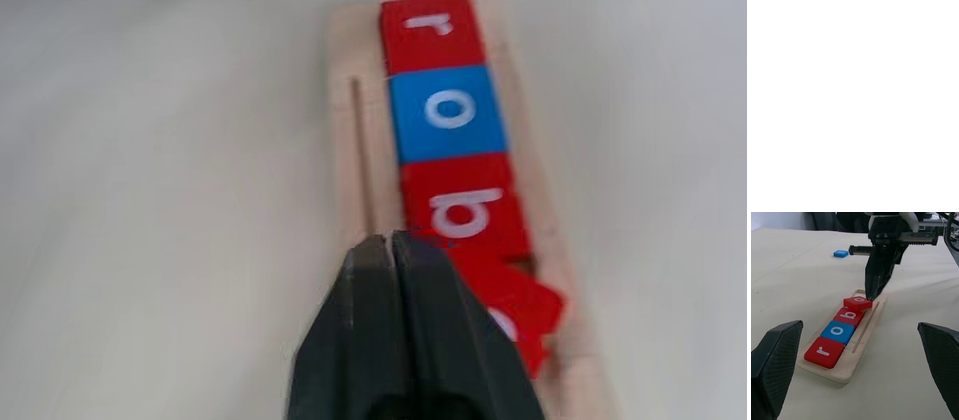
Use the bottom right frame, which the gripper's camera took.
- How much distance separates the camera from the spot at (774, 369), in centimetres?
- 6.4 cm, roughly.
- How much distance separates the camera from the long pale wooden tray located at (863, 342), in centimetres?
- 18.8 cm, roughly.
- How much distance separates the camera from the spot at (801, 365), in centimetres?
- 16.7 cm, roughly.
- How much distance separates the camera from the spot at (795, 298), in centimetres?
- 28.0 cm, roughly.
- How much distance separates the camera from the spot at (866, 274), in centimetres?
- 21.2 cm, roughly.
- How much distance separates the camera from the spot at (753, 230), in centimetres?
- 75.4 cm, roughly.
